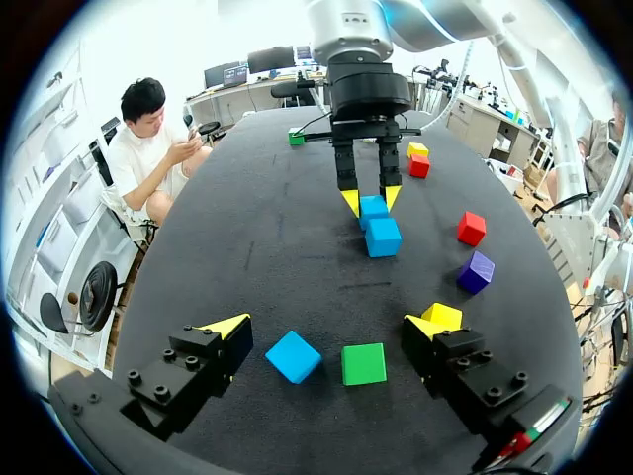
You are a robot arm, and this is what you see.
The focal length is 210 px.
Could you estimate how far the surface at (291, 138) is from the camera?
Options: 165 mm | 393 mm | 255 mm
393 mm
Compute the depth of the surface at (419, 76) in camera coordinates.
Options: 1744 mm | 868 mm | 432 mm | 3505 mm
1744 mm
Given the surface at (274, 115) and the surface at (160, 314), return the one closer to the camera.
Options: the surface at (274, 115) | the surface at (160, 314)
the surface at (160, 314)
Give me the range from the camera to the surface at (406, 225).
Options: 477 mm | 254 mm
254 mm
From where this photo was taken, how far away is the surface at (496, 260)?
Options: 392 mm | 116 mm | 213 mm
213 mm
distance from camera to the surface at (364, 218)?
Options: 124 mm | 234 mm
234 mm
